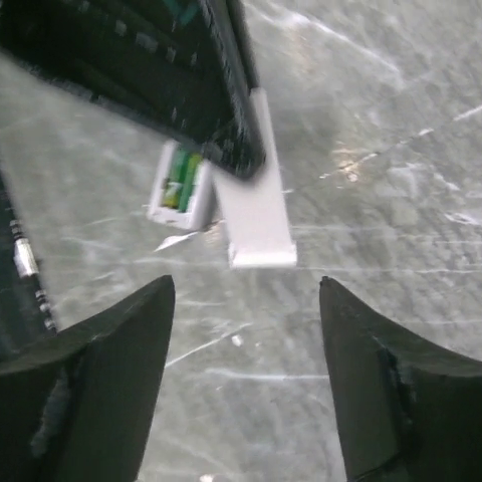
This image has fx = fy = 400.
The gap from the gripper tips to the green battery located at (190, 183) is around 0.143 m.
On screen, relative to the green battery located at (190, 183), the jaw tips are lower.
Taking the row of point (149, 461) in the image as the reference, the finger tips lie above it.
